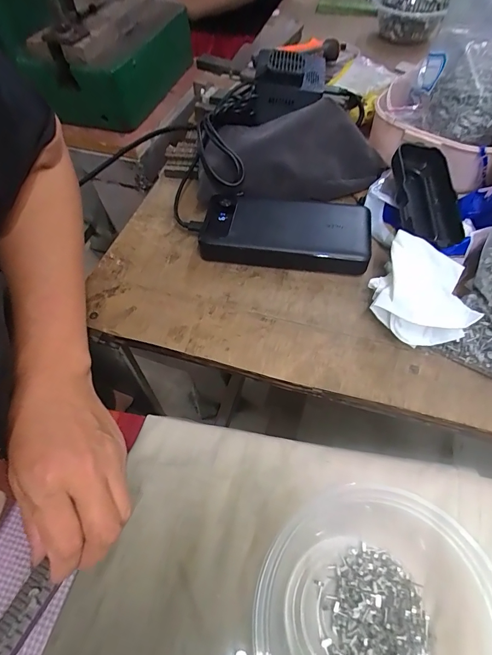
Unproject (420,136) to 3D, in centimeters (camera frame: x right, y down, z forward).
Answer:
(17.0, -18.7, 36.8)

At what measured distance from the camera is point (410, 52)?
0.58 m

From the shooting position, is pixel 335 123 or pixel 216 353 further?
pixel 335 123

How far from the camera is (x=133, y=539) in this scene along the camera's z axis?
257mm

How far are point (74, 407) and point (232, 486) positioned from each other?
0.12 meters

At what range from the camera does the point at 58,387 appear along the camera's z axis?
253 mm

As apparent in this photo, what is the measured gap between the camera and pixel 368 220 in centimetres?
36.5

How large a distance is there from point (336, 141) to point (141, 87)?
325 mm

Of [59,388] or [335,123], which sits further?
[335,123]

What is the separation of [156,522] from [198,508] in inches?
1.20

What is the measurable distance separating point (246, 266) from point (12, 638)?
12.18 inches

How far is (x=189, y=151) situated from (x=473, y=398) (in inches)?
15.04

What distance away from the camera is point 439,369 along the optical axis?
0.29 m

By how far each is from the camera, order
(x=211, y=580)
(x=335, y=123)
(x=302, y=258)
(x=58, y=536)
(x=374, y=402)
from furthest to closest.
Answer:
(x=335, y=123)
(x=302, y=258)
(x=374, y=402)
(x=211, y=580)
(x=58, y=536)

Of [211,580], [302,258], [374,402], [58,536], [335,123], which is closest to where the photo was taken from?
[58,536]

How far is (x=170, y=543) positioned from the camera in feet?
0.84

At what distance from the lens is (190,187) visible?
0.43 m

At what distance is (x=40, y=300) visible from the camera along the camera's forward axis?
263 mm

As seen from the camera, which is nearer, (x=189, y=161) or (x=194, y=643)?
(x=194, y=643)

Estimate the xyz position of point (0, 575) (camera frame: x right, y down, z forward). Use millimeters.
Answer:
(-165, 167, 253)

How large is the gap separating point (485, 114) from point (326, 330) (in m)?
0.26

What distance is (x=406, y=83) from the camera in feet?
1.42

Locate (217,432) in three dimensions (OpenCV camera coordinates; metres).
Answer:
(-0.023, 0.085, 0.306)
